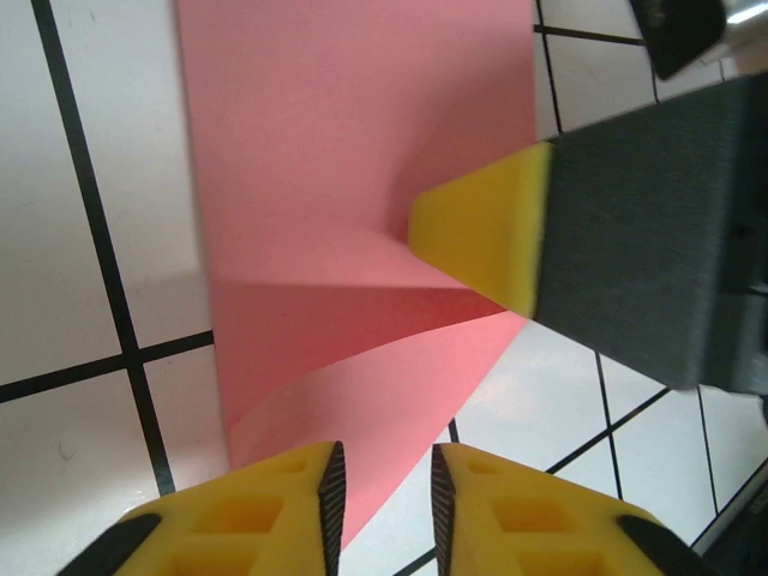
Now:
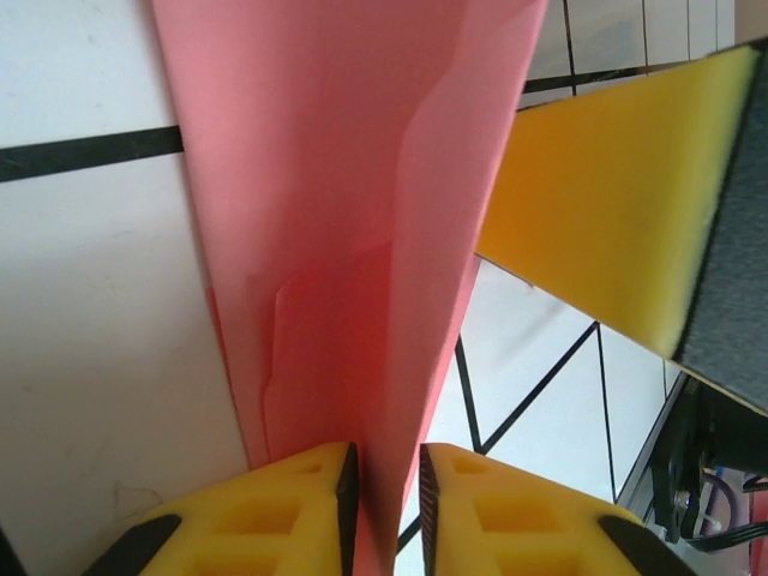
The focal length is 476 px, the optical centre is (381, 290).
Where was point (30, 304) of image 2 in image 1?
[204, 401]
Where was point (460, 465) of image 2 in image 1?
on the gripper
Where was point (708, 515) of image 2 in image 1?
out of view
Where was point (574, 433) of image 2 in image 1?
hidden
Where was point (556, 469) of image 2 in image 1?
hidden
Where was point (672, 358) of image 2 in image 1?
moved
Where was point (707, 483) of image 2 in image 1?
out of view
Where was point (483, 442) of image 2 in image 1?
hidden
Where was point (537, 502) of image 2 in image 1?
on the gripper
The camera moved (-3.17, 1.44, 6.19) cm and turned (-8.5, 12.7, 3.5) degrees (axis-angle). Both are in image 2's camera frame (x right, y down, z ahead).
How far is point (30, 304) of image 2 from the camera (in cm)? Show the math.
Match in image 1: (204, 401)
Lens distortion: small
With the camera's turn undone = (204, 401) rotated by (8.5, -12.7, -3.5) degrees = (84, 351)
Shift in x = 84 - 30 = 54 px
Pixels from centre = 84 - 381 = -297 px
Depth = (focal length * move right - pixels from centre * move ahead) / shift = (476 * (-3.17) - (-297) * 6.19) / 54 = (-1508.92 - (-1838.43)) / 54 = 329.51 / 54 = 6.1 cm
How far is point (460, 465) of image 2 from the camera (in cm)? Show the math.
Match in image 1: it moves with the camera, so can't triangulate
Depth ≈ 8.1 cm
